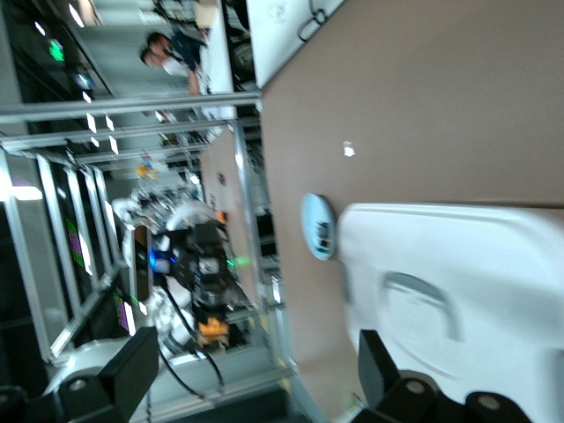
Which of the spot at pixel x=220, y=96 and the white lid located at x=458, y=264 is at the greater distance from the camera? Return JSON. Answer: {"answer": "spot at pixel x=220, y=96"}
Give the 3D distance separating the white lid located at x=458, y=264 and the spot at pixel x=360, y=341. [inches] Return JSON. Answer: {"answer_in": 7.1}
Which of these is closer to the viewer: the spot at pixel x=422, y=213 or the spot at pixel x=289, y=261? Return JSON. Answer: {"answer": "spot at pixel x=422, y=213"}
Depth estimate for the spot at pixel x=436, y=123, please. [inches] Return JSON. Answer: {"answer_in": 19.7}
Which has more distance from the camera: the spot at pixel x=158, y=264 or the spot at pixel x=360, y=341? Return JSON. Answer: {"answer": "spot at pixel x=158, y=264"}
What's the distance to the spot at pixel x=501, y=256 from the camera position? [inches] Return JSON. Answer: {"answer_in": 9.2}
